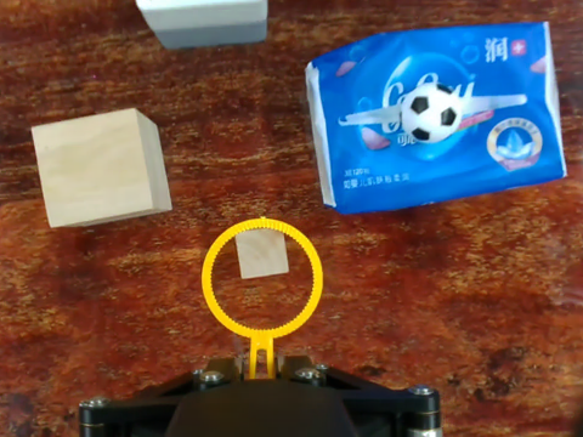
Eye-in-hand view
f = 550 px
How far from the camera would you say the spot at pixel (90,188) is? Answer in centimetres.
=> Its depth is about 31.2 cm.
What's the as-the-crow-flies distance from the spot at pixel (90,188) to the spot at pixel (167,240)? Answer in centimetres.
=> About 7.6 cm, straight-line.
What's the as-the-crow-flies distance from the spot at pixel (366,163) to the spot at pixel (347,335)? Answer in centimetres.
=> Somewhere around 12.0 cm.
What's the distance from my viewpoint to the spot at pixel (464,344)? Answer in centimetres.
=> Its depth is about 37.9 cm.
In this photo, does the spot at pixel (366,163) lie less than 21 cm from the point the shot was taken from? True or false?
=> False.
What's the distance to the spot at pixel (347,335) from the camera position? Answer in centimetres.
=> 37.7 cm, roughly.
